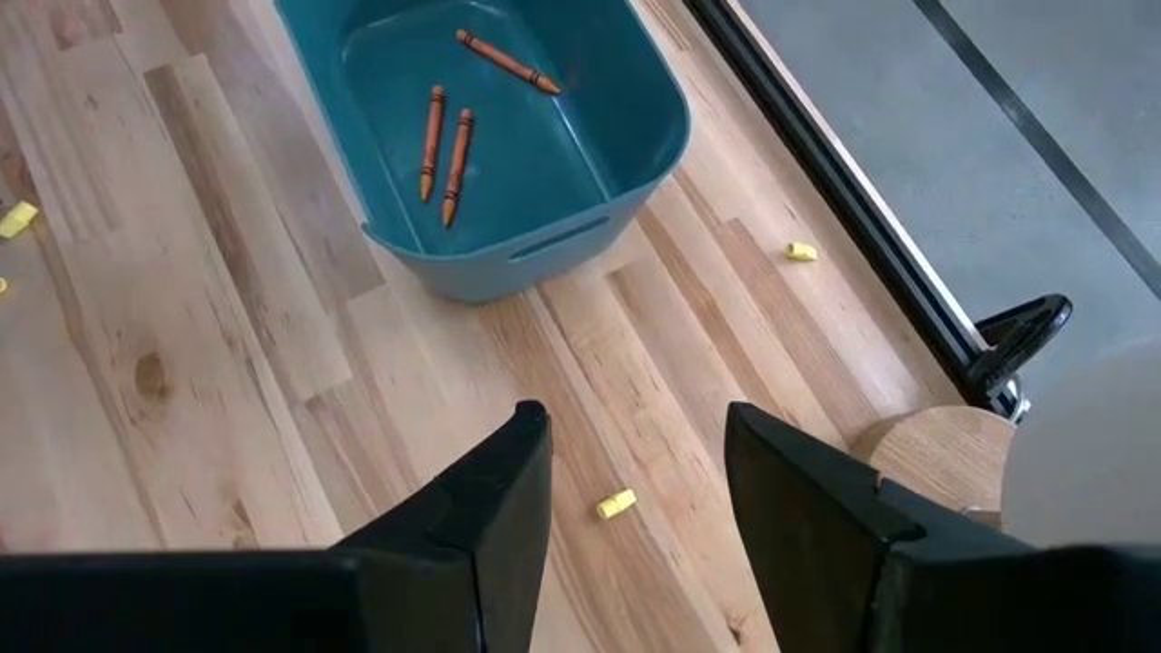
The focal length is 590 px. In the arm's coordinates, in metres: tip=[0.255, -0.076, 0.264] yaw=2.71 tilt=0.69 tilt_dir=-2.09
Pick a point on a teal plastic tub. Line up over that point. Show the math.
Teal plastic tub: at (574, 151)
Spot straight below the gripper: (575, 495)
Error right in the picture ≈ -0.006 m
Error up in the picture ≈ 0.246 m
Picture right, in the arm's axes = (cos(yaw), sin(yaw)) = (cos(2.71), sin(2.71)) = (-0.908, 0.418)
Picture up, in the arm's axes = (-sin(yaw), cos(yaw)) = (-0.418, -0.908)
Move = error right × picture right + error up × picture up = -0.006 × (-0.908, 0.418) + 0.246 × (-0.418, -0.908) = (-0.097, -0.226) m
Goal = tip + move = (0.255, -0.076) + (-0.097, -0.226) = (0.158, -0.302) m
Length of the move = √((-0.097)² + (-0.226)²) = 0.246 m
Lined up to begin with (within 0.02 m)? 0.246 ≥ 0.02, so no
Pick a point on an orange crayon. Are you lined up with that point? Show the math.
Orange crayon: at (478, 46)
Spot straight below the gripper: (575, 495)
Error right in the picture ≈ -0.081 m
Error up in the picture ≈ 0.331 m
Picture right, in the arm's axes = (cos(yaw), sin(yaw)) = (cos(2.71), sin(2.71)) = (-0.908, 0.418)
Picture up, in the arm's axes = (-sin(yaw), cos(yaw)) = (-0.418, -0.908)
Move = error right × picture right + error up × picture up = -0.081 × (-0.908, 0.418) + 0.331 × (-0.418, -0.908) = (-0.065, -0.334) m
Goal = tip + move = (0.255, -0.076) + (-0.065, -0.334) = (0.190, -0.410) m
Length of the move = √((-0.065)² + (-0.334)²) = 0.340 m
Lined up (within 0.02 m)? 0.340 ≥ 0.02, so no
